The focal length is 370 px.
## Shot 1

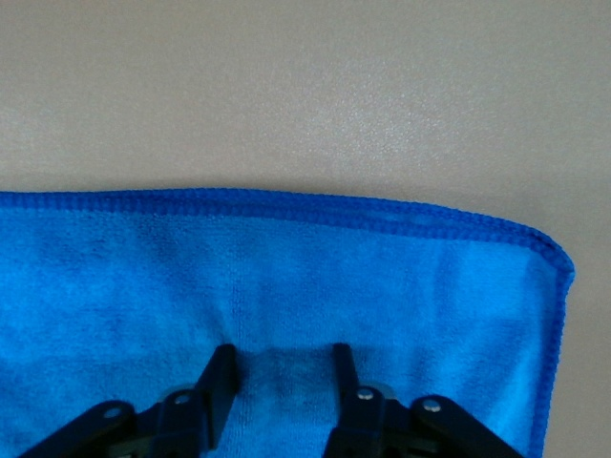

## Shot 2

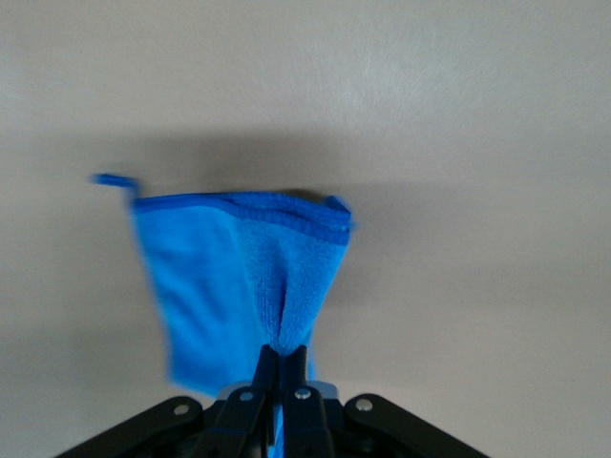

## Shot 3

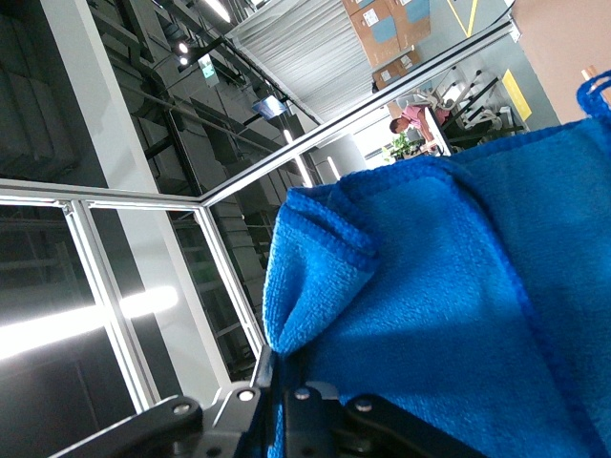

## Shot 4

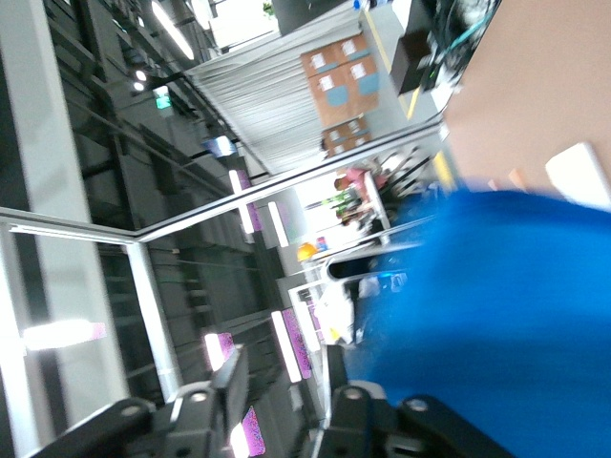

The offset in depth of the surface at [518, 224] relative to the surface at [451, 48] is -74.5 cm.
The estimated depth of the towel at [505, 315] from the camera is 15.2 cm.
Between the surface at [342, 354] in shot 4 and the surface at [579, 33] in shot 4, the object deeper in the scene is the surface at [579, 33] in shot 4.
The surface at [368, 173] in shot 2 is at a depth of 23.1 cm.
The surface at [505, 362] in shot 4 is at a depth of 14.9 cm.
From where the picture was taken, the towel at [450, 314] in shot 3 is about 14.4 cm away.
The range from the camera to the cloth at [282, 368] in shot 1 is 15.2 cm.
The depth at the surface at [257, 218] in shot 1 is 14.3 cm.
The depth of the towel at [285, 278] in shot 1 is 14.7 cm.
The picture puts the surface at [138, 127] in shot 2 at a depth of 22.3 cm.
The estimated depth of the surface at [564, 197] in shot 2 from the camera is 23.5 cm.
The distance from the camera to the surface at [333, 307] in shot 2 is 25.4 cm.
